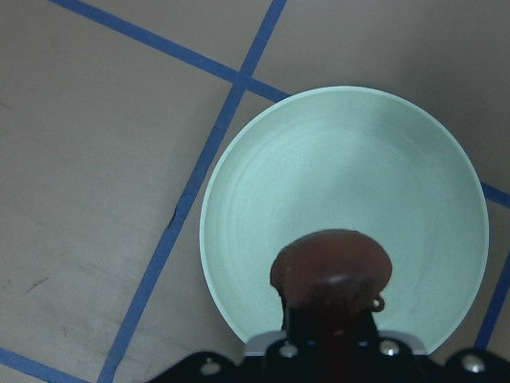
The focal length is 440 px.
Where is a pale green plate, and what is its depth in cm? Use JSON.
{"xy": [347, 157], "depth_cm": 32.6}
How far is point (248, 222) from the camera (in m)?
0.316
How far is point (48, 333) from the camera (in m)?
0.304
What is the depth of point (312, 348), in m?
0.123
